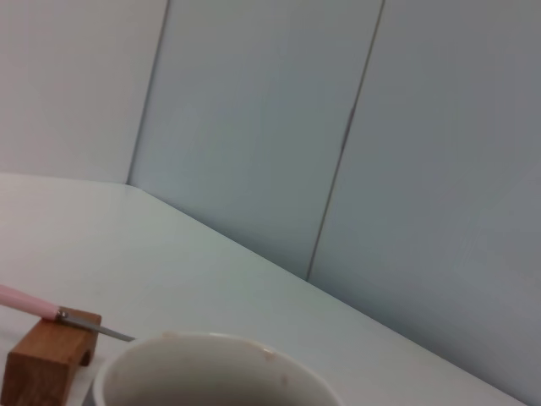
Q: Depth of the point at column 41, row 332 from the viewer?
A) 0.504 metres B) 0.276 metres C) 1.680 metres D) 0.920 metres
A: B)
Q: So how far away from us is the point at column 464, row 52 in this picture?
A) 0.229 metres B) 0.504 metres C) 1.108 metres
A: B)
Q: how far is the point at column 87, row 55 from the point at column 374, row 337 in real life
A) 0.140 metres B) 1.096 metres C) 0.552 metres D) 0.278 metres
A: C)
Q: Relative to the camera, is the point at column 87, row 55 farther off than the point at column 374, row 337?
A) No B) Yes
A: B)
